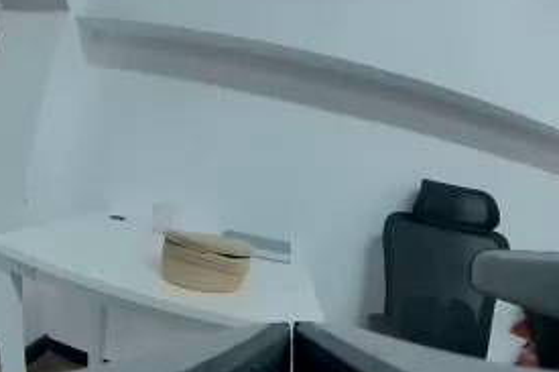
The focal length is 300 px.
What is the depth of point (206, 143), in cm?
117.2
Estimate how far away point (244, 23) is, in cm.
103.1
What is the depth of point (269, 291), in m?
0.732
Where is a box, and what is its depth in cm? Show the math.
Position in the image: (206, 259)
Edges: (163, 258), (248, 267)
Apparent span = √((248 - 163)² + (267 - 258)²) = 85 px
Real span ≈ 19.3 cm
Depth = focal length × real span / apparent span = 300 × 19.3 / 85 = 68.1 cm
